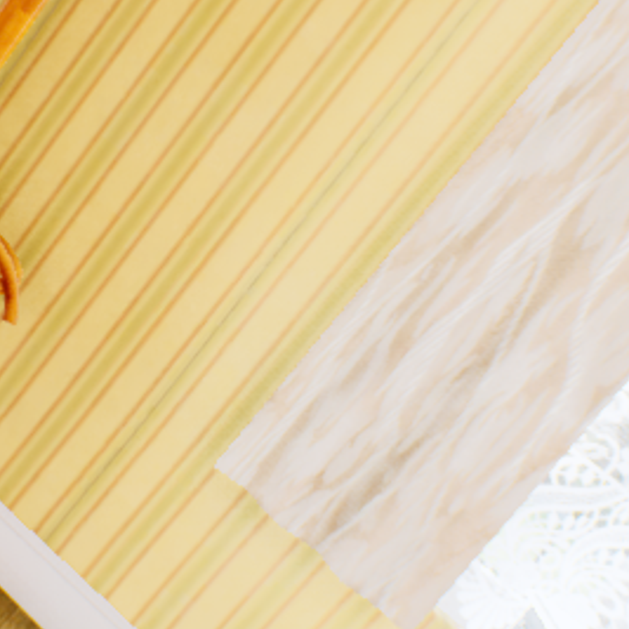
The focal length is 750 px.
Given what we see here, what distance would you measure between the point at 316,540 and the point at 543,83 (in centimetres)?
106

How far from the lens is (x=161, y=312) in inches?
69.5

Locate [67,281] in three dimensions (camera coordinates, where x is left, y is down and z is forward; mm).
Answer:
(608, -82, 1765)

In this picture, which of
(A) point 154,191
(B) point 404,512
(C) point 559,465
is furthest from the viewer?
(C) point 559,465

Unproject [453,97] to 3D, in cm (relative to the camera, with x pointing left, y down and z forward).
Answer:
(-29, -48, 173)

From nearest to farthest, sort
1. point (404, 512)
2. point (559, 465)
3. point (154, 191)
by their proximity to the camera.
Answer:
point (404, 512)
point (154, 191)
point (559, 465)

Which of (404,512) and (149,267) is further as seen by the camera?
(149,267)

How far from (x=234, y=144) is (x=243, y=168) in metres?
0.06

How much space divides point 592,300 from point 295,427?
64 centimetres

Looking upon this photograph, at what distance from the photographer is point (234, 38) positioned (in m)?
1.73

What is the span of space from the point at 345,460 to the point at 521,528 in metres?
51.8

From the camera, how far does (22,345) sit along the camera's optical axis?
1.78m

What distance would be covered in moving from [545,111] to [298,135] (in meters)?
0.51

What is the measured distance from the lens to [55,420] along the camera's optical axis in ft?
5.85

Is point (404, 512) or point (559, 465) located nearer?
point (404, 512)

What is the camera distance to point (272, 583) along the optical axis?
5.89 ft

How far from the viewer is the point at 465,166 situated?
1.62 metres

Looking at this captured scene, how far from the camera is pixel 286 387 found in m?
1.66

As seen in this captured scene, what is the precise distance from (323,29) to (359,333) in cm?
69

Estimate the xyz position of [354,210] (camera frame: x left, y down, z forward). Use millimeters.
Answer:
(-77, -237, 1745)

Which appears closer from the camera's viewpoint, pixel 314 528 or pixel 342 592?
pixel 314 528

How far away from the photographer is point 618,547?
221 feet

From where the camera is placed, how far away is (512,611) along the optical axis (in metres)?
1.90
